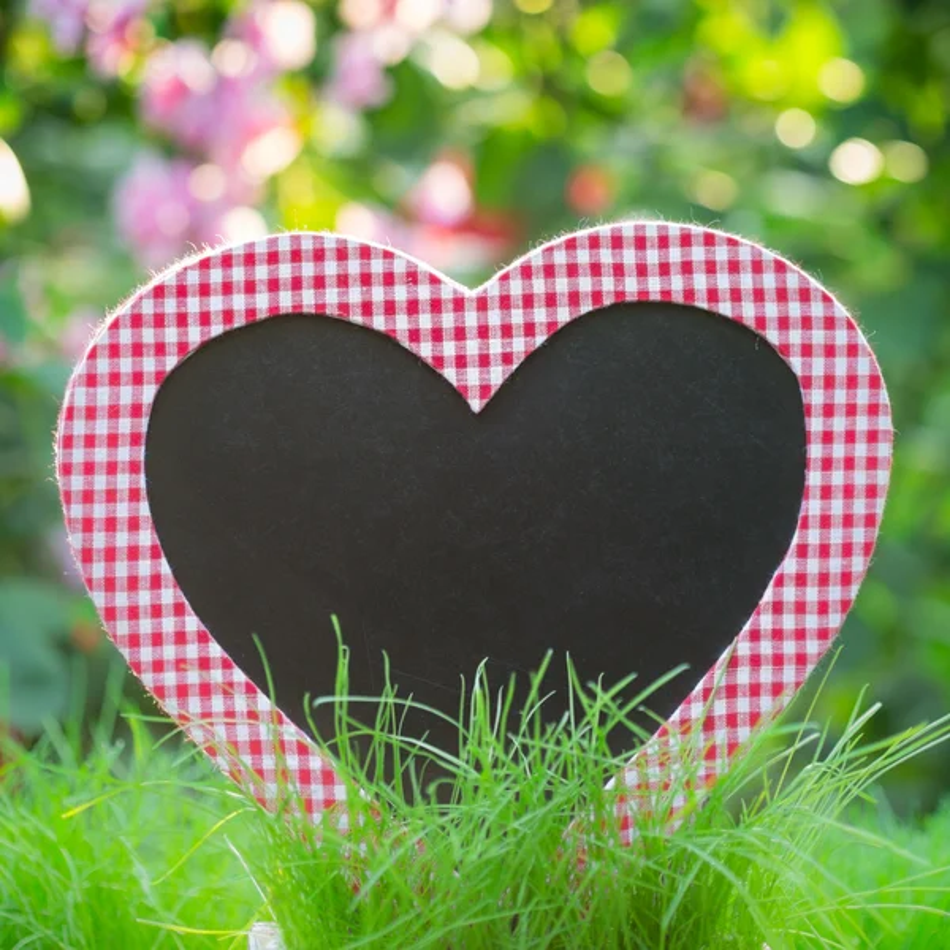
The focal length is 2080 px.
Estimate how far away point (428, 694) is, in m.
0.612
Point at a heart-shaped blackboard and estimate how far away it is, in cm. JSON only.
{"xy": [477, 477], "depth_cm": 61.4}
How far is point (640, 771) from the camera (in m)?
0.588
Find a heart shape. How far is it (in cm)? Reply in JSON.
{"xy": [475, 369], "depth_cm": 61.6}
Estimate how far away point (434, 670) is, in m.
0.613
